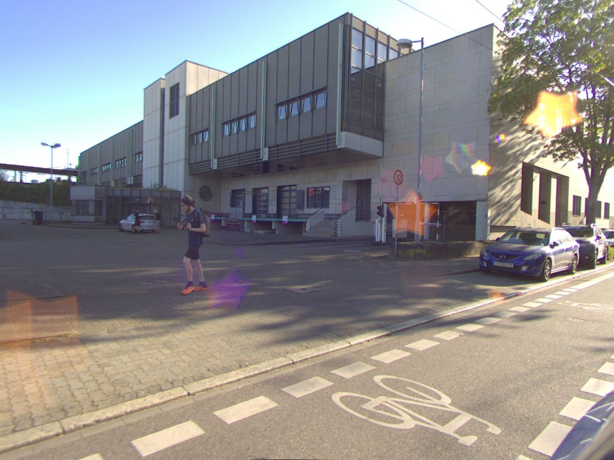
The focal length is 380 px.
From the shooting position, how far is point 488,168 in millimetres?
20789

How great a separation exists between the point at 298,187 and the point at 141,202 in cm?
1655

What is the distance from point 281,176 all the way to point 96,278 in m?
26.3

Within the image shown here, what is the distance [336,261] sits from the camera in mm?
12183

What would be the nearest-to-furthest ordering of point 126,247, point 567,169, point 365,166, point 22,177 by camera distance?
1. point 126,247
2. point 365,166
3. point 567,169
4. point 22,177

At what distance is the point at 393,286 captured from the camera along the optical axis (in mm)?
8638

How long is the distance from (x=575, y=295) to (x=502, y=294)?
1.75 m

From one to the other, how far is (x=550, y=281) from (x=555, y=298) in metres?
2.67

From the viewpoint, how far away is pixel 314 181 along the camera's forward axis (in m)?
30.4

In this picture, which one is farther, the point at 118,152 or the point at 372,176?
the point at 118,152

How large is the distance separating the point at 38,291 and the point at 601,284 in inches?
521

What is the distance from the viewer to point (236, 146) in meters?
31.9

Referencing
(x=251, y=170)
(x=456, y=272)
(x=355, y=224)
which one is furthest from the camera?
(x=251, y=170)

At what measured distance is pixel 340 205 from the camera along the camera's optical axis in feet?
93.4

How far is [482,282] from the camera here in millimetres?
9926

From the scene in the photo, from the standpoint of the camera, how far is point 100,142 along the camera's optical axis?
6339 cm

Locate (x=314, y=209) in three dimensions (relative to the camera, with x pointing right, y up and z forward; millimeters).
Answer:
(608, 1609, 30458)

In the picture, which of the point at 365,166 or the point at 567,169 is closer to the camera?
the point at 365,166

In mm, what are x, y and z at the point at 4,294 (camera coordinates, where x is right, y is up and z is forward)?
(-4825, -995, 5864)

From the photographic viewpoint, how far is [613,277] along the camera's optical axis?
11929 millimetres

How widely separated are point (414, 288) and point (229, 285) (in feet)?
13.5

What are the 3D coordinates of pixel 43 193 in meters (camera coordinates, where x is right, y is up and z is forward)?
(-46.65, 6.27, 65.27)

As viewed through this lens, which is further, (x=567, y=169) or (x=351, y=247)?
(x=567, y=169)
